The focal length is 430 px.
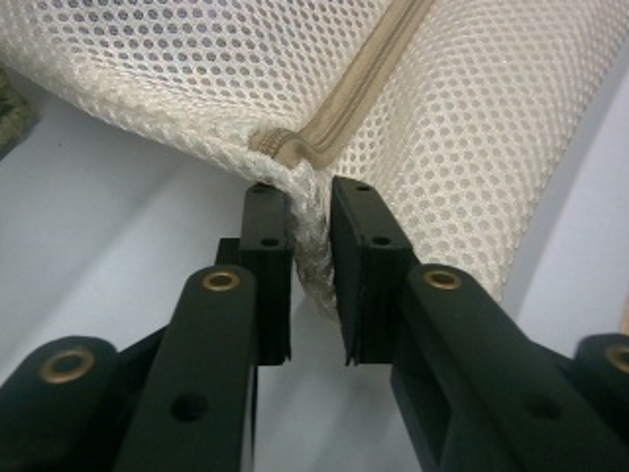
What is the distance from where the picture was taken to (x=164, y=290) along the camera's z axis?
0.408ft

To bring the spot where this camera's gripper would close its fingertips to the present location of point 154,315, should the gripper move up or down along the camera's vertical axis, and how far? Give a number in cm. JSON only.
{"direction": "down", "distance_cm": 2.8}

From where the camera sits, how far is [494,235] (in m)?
0.11

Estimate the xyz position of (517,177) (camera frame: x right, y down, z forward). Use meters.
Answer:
(0.057, -0.016, 0.124)

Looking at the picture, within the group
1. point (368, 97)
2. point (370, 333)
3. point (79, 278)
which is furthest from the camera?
point (368, 97)

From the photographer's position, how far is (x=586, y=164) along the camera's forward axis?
6.24 inches

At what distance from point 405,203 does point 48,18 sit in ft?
0.34

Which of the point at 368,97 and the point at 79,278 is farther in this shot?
the point at 368,97

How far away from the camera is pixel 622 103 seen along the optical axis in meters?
0.17

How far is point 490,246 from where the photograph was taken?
112 millimetres

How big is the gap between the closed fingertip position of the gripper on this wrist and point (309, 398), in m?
0.05

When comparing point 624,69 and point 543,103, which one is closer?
point 543,103

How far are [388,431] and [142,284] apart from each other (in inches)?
3.17

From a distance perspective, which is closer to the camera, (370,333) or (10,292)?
(370,333)

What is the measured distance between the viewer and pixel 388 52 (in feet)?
0.52

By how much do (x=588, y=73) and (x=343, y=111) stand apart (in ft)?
0.29

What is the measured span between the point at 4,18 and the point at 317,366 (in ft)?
0.40

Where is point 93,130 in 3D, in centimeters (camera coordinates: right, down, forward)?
(-8.1, -3.8, 14.9)

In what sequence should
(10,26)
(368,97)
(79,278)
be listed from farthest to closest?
(368,97), (79,278), (10,26)

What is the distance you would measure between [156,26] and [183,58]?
1.0 centimetres

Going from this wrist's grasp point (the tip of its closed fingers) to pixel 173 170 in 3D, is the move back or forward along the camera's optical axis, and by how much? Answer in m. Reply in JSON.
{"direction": "forward", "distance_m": 0.037}

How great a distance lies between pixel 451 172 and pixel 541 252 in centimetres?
4.4

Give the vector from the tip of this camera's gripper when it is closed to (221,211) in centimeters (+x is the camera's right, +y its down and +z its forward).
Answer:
(-2.7, -0.3, 3.1)

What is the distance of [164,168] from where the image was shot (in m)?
0.14

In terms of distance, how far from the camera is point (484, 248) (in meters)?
0.11

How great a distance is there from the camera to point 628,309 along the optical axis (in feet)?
0.44

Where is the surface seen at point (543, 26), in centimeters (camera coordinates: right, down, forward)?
(8.0, -7.4, 15.7)
